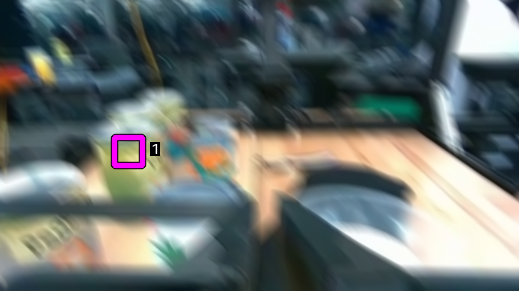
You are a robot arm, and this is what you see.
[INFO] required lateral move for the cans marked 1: Left.
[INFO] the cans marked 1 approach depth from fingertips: 18.6 cm.
